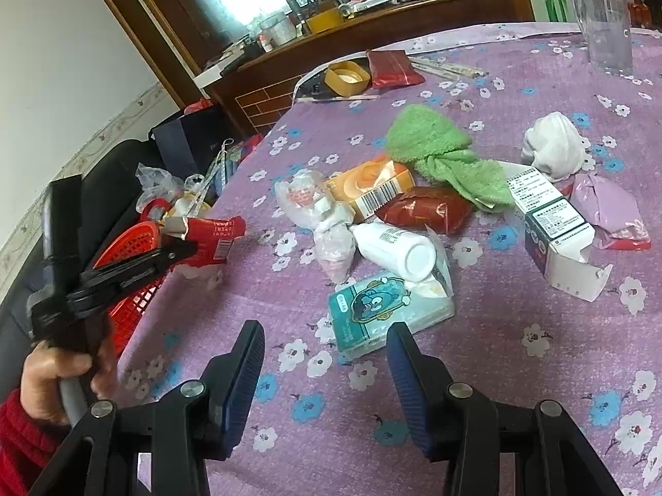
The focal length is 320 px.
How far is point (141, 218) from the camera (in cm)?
108.2
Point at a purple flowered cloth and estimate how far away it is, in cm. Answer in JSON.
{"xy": [325, 475], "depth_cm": 15.4}
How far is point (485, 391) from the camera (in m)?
0.149
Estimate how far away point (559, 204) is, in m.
0.162
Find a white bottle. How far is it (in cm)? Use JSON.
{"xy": [408, 254], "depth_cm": 18.4}
